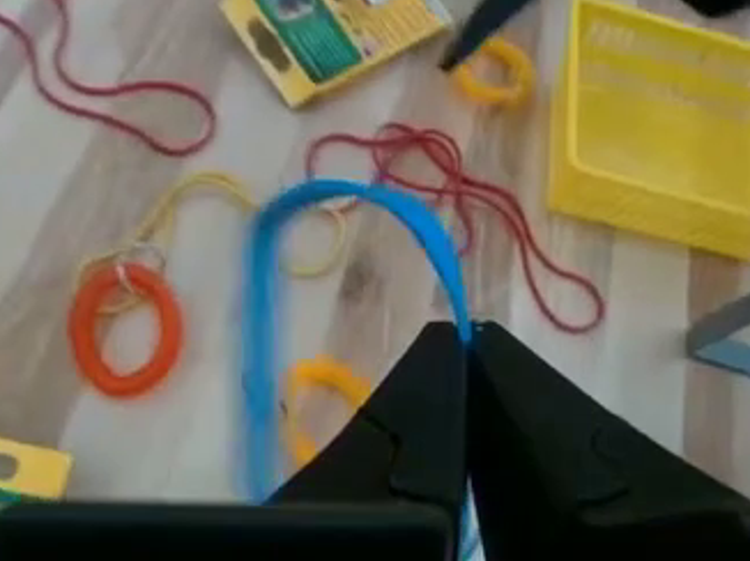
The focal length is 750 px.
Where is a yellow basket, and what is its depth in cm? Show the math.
Position in the image: (700, 118)
Edges: (680, 245), (734, 38)
Apparent span = √((734 - 680)² + (245 - 38)²) = 214 px
Real span ≈ 11.9 cm
Depth = focal length × real span / apparent span = 750 × 11.9 / 214 = 41.7 cm
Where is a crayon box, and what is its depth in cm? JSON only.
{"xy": [323, 19], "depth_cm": 39.8}
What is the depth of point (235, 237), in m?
0.35
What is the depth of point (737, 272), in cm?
40.3
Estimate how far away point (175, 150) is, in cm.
35.8
